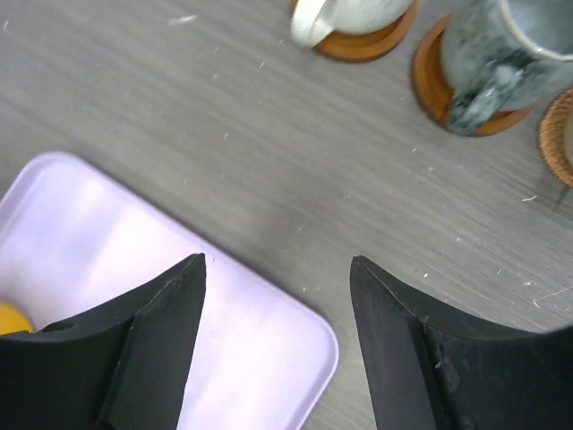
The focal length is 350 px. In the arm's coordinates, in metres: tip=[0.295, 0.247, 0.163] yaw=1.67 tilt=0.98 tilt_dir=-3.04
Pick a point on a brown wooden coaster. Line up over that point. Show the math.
Brown wooden coaster: pixel (551, 125)
Spot straight below the gripper: (280, 259)
Offset right in the picture ≈ 0.231 m
Offset up in the picture ≈ 0.114 m
Picture right, in the arm's axes = (cos(yaw), sin(yaw)) = (cos(1.67), sin(1.67)) = (-0.099, 0.995)
Picture up, in the arm's axes = (-sin(yaw), cos(yaw)) = (-0.995, -0.099)
Move = offset right × picture right + offset up × picture up = 0.231 × (-0.099, 0.995) + 0.114 × (-0.995, -0.099) = (-0.136, 0.219) m
Target = tip + move = (0.295, 0.247) + (-0.136, 0.219) = (0.159, 0.466) m
Distance to move = √((-0.136)² + 0.219²) = 0.258 m
Lined up to begin with (within 0.02 m)? 0.258 ≥ 0.02, so no
